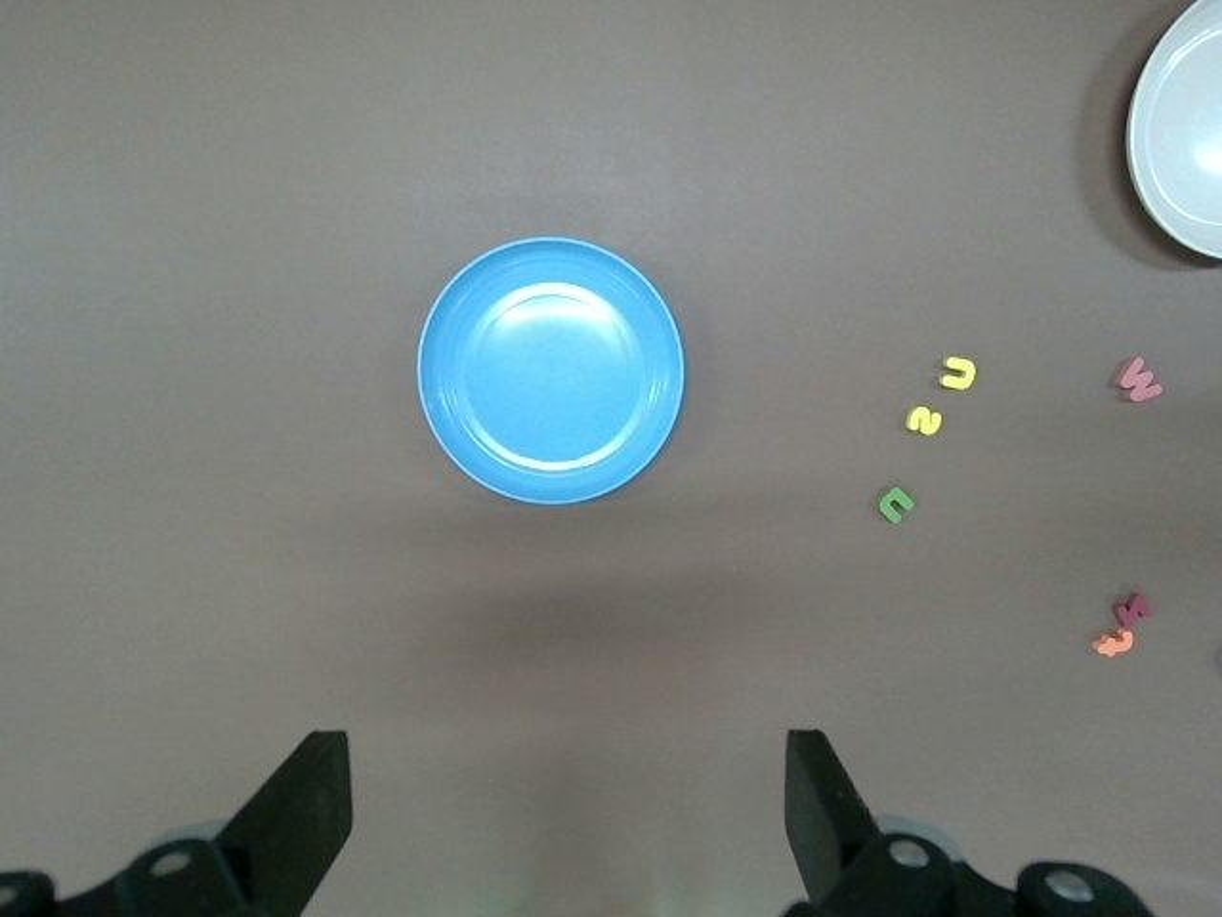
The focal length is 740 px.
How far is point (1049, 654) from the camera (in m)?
0.624
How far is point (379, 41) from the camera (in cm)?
52.5
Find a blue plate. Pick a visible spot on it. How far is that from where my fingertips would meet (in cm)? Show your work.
Where the fingertips would meet: at (570, 746), depth: about 16.4 cm
Blue plate: at (548, 367), depth: about 56.6 cm
Forward = object depth - fingertip depth = 56.6 - 16.4 = 40.2 cm
Right of the fingertips: about -4.2 cm
Down from the fingertips: about -13.8 cm
Distance = sqrt(forward^2 + right^2 + down^2) = sqrt(40.2^2 + (-4.2)^2 + (-13.8)^2) = 42.7 cm
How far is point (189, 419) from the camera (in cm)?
57.1
